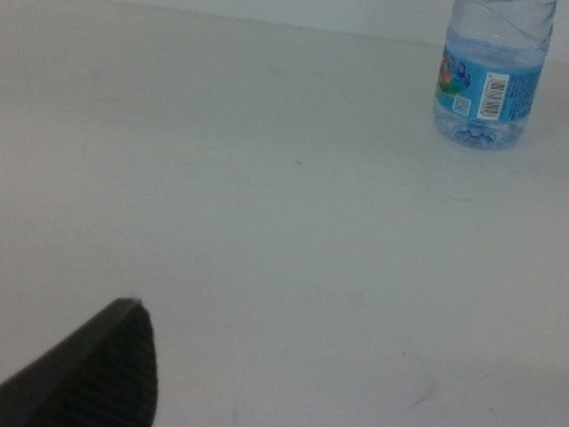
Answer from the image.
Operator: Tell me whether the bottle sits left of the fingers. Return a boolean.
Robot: false
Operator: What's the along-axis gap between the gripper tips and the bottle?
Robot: 0.347 meters
